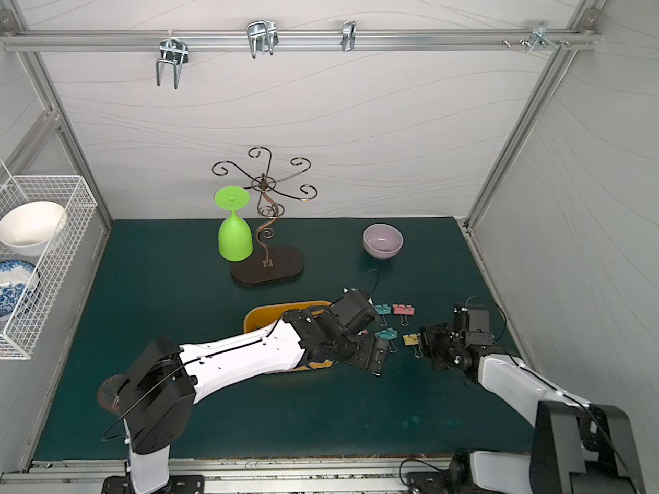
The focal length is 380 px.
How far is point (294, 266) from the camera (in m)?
1.11
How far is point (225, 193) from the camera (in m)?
0.82
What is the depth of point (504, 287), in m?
1.13
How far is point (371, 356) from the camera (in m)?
0.71
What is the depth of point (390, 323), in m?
1.00
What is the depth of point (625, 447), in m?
0.44
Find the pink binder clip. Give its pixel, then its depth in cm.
(403, 311), 100.7 cm
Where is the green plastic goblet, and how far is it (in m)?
(235, 241), 0.885 m
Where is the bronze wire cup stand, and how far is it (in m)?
(268, 263), 1.109 m
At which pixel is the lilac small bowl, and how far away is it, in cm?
(381, 241), 116.6 cm
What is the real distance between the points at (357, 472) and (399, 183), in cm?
82.0
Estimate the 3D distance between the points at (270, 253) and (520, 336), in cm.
71.9
